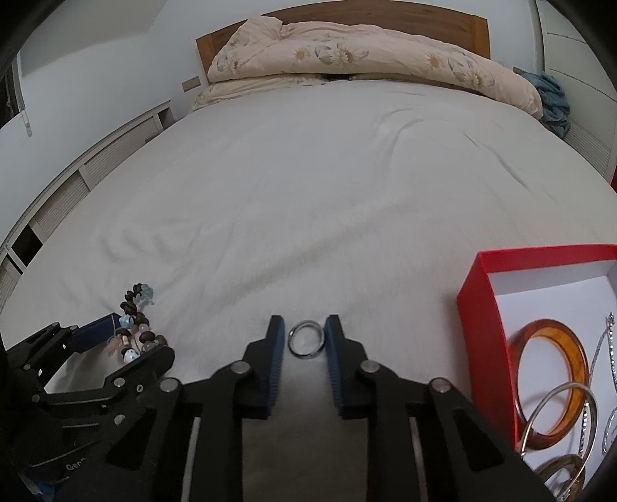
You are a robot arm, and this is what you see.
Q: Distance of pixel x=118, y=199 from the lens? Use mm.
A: 333 mm
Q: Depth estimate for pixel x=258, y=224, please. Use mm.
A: 188 mm
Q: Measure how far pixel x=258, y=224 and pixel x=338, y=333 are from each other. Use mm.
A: 119 mm
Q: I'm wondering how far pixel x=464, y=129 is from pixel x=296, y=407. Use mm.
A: 456 mm
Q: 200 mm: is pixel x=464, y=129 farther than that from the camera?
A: yes
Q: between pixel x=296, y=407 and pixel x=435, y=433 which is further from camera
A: pixel x=296, y=407
